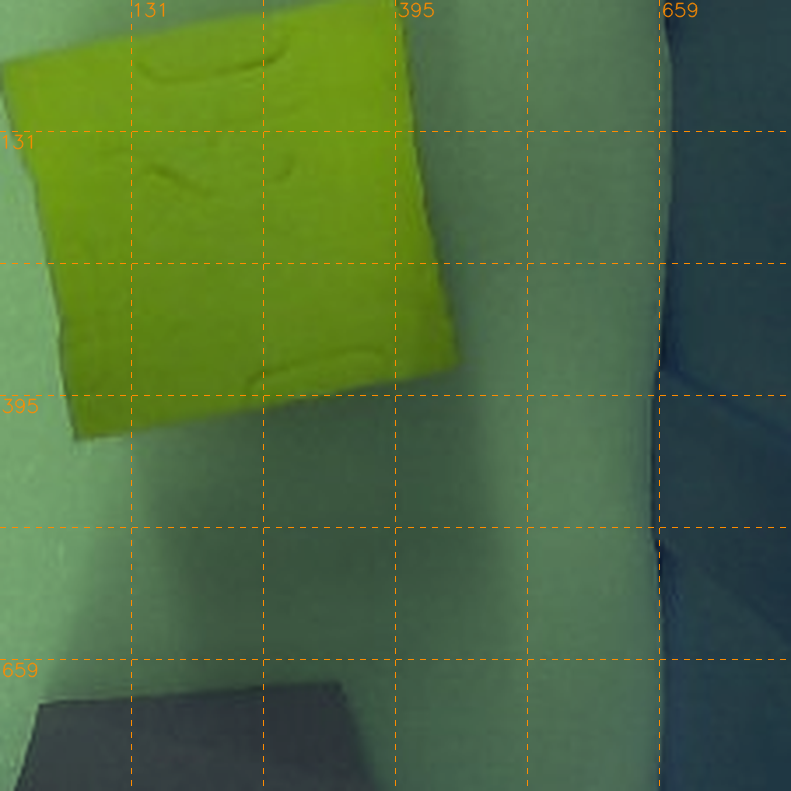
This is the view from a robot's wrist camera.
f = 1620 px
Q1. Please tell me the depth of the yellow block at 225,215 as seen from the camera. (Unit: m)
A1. 0.243

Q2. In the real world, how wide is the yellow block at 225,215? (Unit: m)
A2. 0.057

